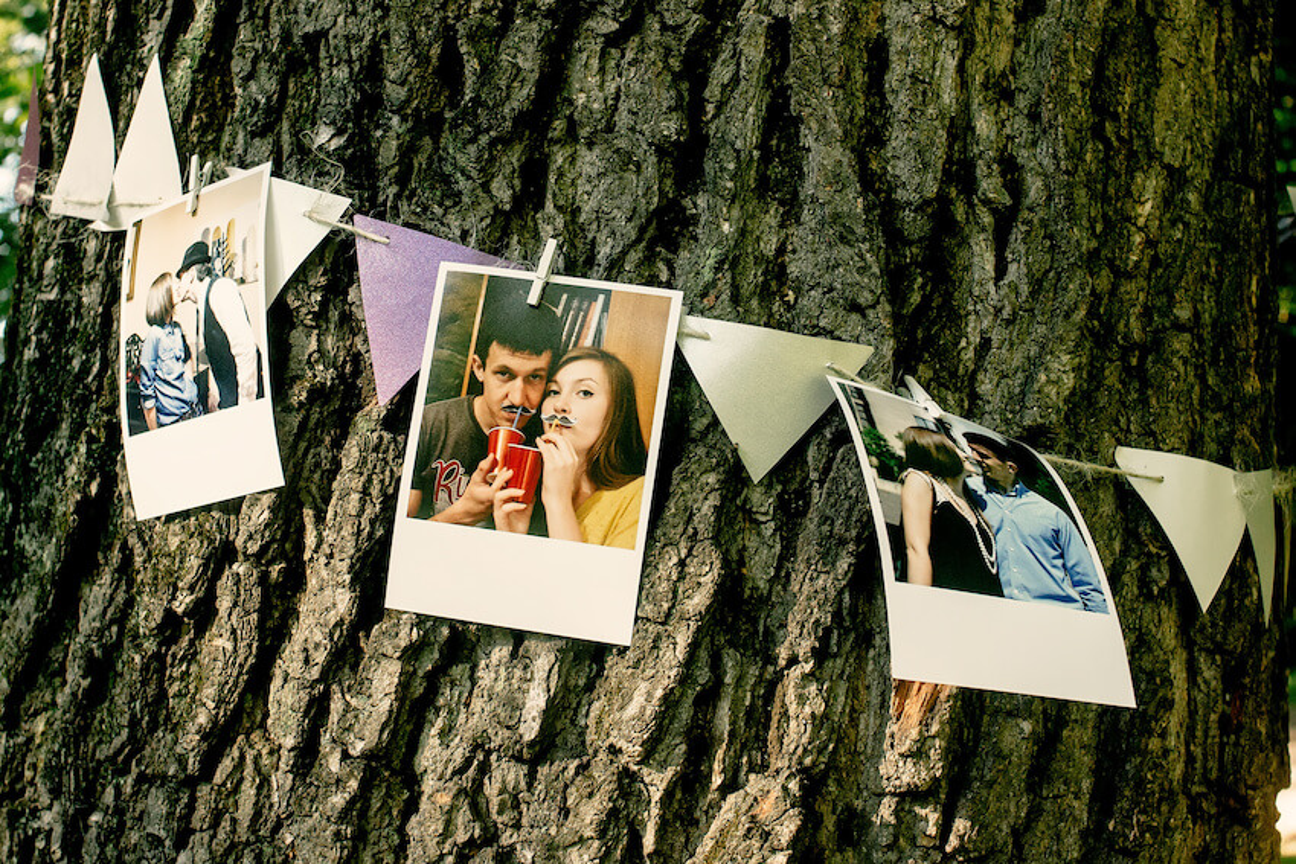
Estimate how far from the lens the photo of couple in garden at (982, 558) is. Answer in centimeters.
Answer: 48.6 centimeters
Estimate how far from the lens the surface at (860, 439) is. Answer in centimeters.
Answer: 47.9 centimeters
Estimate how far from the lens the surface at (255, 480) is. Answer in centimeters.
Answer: 50.8 centimeters
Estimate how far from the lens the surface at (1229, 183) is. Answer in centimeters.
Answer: 55.1 centimeters
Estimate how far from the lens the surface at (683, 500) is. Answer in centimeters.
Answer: 48.4 centimeters
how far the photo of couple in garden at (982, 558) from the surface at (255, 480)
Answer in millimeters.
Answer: 314 millimeters
